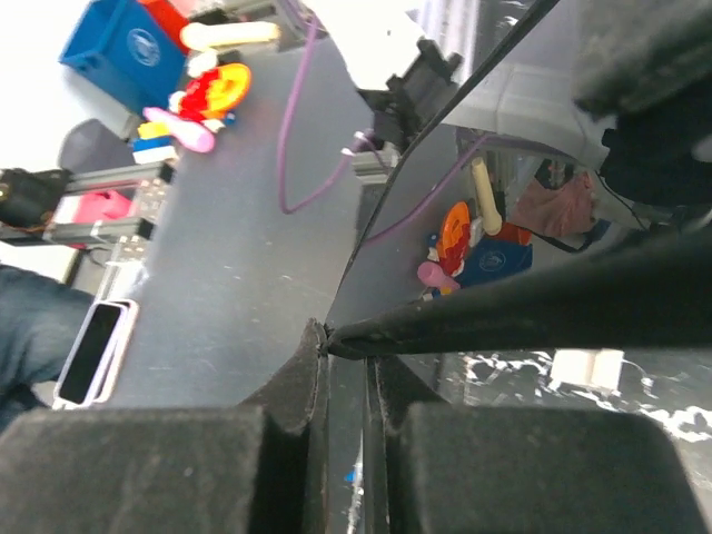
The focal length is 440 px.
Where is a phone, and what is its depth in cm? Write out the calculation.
Position in the image: (131, 308)
Opposite edges: (107, 400), (127, 299)
Apparent size = √((127 - 107)² + (400 - 299)²) = 103 px
Actual size ≈ 14.8 cm
Distance from the camera = focal length · actual size / apparent size = 440 · 14.8 / 103 = 63.2 cm
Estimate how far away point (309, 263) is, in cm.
55.6
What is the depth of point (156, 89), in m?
2.134
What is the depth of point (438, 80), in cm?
43.5
